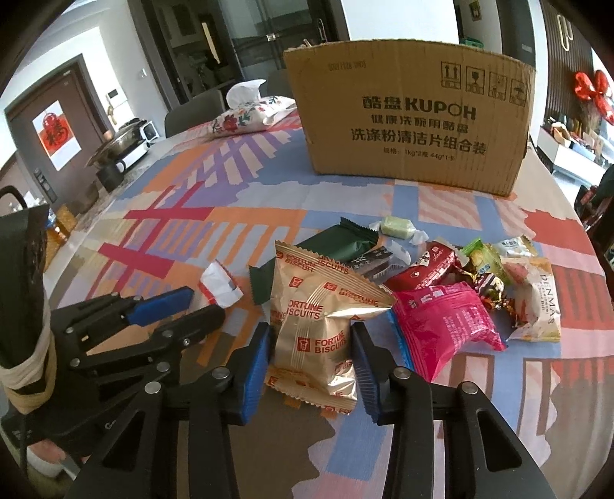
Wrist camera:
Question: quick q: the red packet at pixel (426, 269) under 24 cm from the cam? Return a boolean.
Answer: true

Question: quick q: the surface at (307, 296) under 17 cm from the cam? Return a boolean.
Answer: true

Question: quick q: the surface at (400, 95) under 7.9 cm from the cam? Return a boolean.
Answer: false

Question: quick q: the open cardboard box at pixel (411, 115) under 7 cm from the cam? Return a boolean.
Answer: false

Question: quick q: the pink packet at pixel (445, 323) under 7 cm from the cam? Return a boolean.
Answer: false

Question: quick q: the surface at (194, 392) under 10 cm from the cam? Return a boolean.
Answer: true

